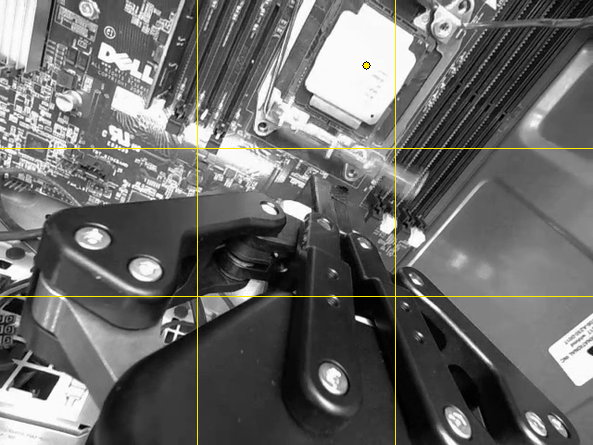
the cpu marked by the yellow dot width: 4.2 centimeters
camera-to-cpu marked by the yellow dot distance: 17.1 centimeters
